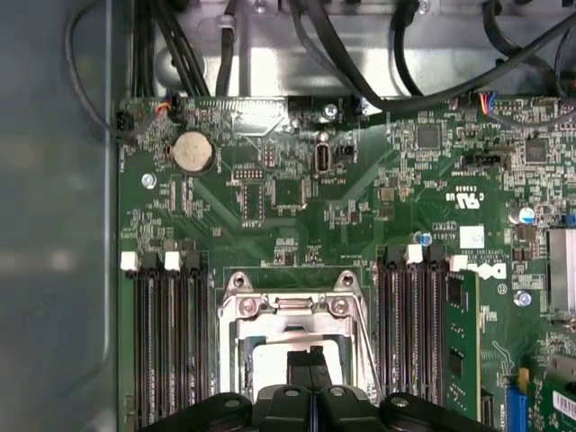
1. Which is more close to camera, point (291, 39) or point (69, 262)?
Options: point (69, 262) | point (291, 39)
point (69, 262)
2. How far off is the cpu cover at (288, 307) from whoever took this picture?
Options: 17.9 cm | 54.3 cm | 31.2 cm | 94.8 cm
17.9 cm
3. Estimate the distance between the camera and point (487, 18).
Options: 40.2 cm | 17.8 cm | 26.7 cm
17.8 cm
4. Let me know the depth of point (372, 48).
Options: 6.5 cm | 11.5 cm | 20.2 cm | 3.7 cm
20.2 cm
5. Is the separation between point (456, 253) and the camera under 30 cm?
Options: Yes | No
Yes
6. Which lies at the greater depth: point (390, 18) or point (71, 269)?
Options: point (71, 269) | point (390, 18)
point (390, 18)
